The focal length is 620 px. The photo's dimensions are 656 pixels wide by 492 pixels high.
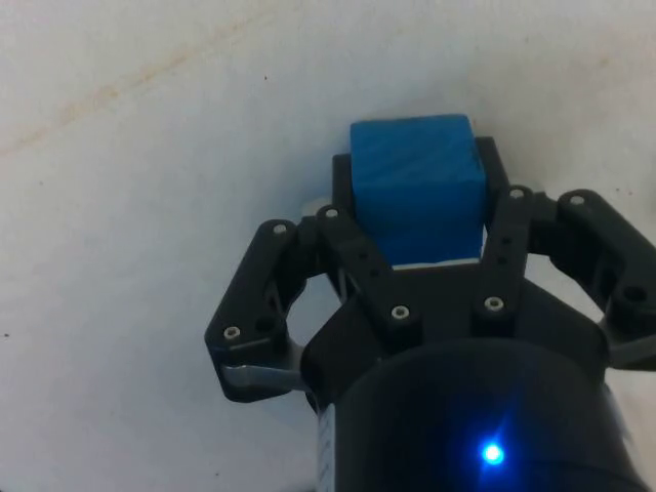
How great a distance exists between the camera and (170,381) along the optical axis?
1.311 feet

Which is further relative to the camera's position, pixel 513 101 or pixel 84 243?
pixel 84 243

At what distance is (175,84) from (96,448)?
0.305m

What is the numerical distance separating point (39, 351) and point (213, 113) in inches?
8.24

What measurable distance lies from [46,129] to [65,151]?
1.2cm

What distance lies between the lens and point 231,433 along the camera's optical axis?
0.435 metres

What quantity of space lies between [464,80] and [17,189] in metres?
0.215

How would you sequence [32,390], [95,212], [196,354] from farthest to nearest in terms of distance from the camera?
[32,390] → [196,354] → [95,212]

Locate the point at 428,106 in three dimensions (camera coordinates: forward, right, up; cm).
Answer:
(26.4, 4.2, 6.4)

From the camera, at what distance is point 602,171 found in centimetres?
28.2

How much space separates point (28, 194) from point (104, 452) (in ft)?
0.765

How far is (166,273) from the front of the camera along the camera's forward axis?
33.6 centimetres

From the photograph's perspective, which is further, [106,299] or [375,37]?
[106,299]

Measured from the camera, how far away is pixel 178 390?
40.5 cm

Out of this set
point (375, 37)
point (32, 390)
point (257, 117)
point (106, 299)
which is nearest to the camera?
point (375, 37)

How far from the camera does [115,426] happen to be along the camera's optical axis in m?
0.437

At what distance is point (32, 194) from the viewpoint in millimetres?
305

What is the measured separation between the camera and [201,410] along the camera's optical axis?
419 millimetres

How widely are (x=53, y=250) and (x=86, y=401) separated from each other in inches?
5.29

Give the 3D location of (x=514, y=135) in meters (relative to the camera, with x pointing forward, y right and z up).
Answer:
(0.271, 0.080, 0.053)

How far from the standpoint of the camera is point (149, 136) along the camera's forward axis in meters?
0.280

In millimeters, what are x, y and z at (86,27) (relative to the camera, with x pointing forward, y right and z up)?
(249, -96, 91)
